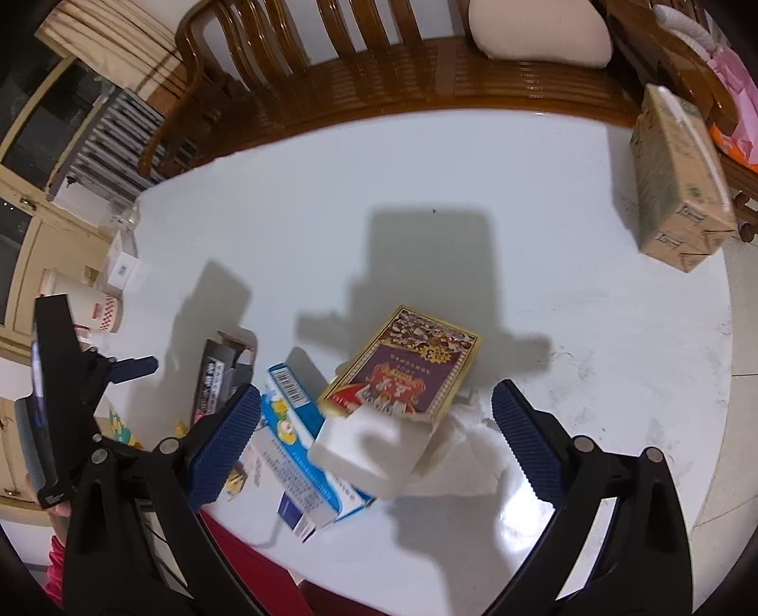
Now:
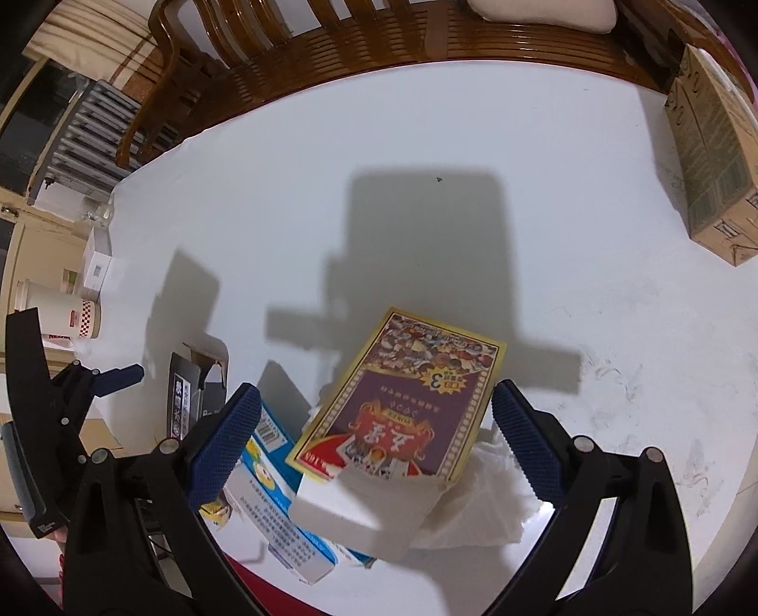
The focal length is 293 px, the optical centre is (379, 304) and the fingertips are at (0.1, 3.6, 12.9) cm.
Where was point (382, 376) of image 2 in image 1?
[392, 348]
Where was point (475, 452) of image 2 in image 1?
[455, 411]
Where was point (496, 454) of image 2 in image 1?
[472, 414]
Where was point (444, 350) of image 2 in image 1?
[437, 335]
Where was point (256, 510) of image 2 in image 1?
[276, 462]
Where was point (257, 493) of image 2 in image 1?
[278, 449]
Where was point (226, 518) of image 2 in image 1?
[240, 486]
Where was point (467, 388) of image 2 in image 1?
[451, 361]
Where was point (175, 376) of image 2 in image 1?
[207, 359]
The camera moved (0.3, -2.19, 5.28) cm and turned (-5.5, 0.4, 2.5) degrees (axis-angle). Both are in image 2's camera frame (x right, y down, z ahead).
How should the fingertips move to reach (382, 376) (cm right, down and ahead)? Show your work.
In image 1: (392, 348)
Lens distortion: small
Corrected for the turn = (392, 348) rotated by (5.5, -0.4, -2.5) degrees = (391, 319)
Parallax in y = 319 - 376 = -57 px
Pixels from centre = 319 - 304 = 15 px
Depth = (focal length × move down - pixels from centre × move ahead) / parallax = (293 × (-2.19) - 15 × 5.28) / (-57) = (-641.67 - 79.2) / (-57) = -720.87 / (-57) = 12.6 cm
Right of the camera = (x - centre x) × depth / focal length = (382 - 379) × 12.6 / 293 = 0.1 cm
Down from the camera = (y - centre y) × depth / focal length = (376 - 304) × 12.6 / 293 = 3.1 cm
From the fingertips = (right, down, depth) - fingertips = (0.1, 3.1, 12.6) - (0.1, 3.6, 12.9) = (0.0, -0.5, -0.3) cm
Between the fingers? yes
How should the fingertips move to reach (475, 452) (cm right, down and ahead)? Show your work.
In image 1: (455, 411)
Lens distortion: too large to triangulate
Depth ≈ 12.2 cm
Right of the camera ≈ 4.6 cm
Down from the camera ≈ 7.2 cm
From the fingertips = (right, down, depth) - fingertips = (4.6, 7.2, 12.2) - (0.1, 3.6, 12.9) = (4.5, 3.6, -0.7) cm
Between the fingers? no
